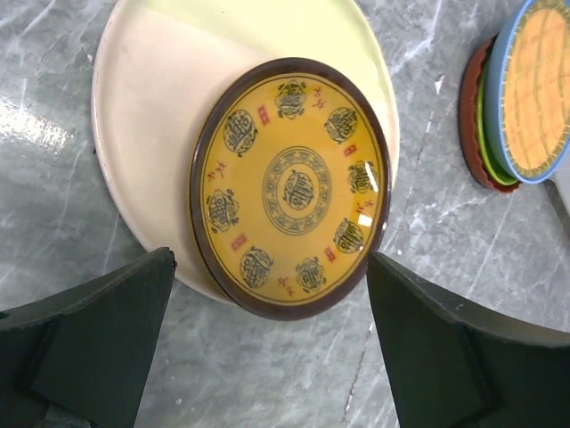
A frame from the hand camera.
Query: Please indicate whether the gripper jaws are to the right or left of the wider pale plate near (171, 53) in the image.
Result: right
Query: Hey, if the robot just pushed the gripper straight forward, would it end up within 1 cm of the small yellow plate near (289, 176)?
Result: no
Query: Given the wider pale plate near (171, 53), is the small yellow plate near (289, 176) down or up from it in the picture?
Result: down
